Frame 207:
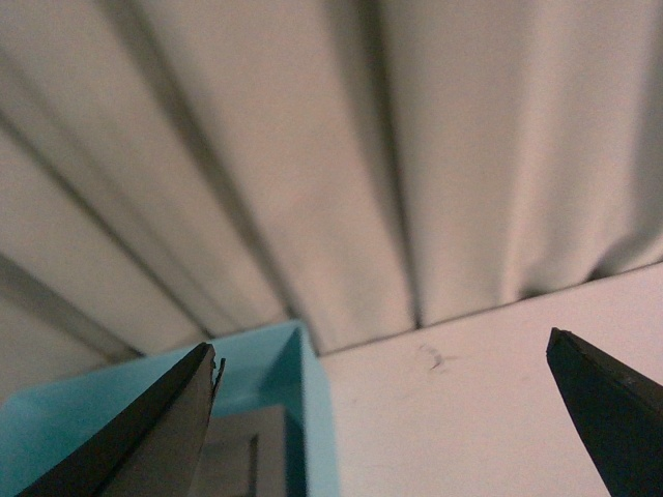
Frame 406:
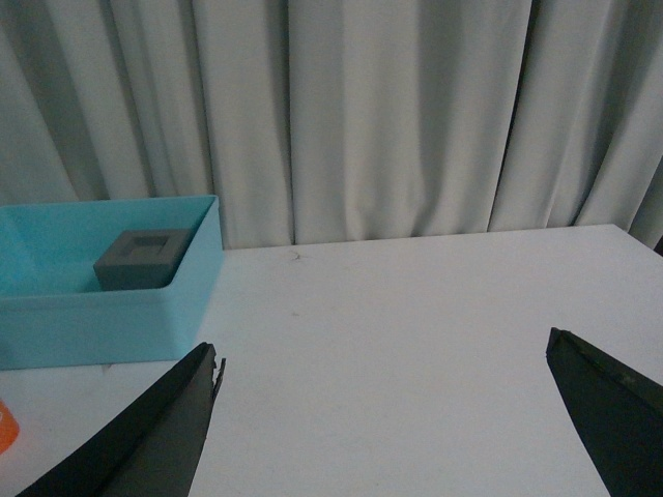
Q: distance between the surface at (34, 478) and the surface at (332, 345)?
~0.299 meters
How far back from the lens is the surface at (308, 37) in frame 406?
~0.489 meters
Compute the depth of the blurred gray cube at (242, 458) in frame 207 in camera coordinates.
~0.325 meters
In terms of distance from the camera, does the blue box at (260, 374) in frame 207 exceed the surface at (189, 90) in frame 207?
yes
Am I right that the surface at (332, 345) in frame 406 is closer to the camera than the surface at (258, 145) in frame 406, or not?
yes
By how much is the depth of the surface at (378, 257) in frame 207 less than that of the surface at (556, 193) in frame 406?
0.320 meters
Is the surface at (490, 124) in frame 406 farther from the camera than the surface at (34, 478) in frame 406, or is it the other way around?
the surface at (490, 124) in frame 406
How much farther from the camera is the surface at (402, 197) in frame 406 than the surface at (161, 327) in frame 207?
0.267 meters
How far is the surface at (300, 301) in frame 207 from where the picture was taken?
~0.364 meters
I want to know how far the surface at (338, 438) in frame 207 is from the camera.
~0.397 meters
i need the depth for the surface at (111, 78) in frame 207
~0.206 meters
